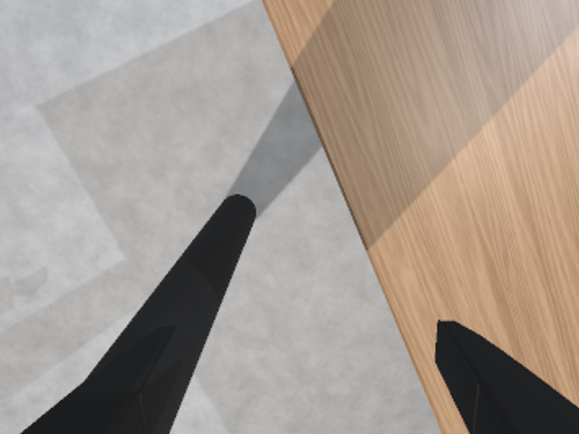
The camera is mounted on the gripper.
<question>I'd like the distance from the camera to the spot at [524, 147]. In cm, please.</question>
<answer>Its depth is about 26.8 centimetres.</answer>
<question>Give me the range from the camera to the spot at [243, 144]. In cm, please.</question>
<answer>I'd estimate 113.2 centimetres.</answer>
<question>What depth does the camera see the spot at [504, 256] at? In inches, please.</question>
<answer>About 11.2 inches from the camera.</answer>
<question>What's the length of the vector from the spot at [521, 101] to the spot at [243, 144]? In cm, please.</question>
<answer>roughly 90.7 centimetres</answer>
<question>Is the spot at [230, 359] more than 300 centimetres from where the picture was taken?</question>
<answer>No.</answer>
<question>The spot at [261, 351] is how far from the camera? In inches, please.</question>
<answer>Estimated at 49.7 inches.</answer>
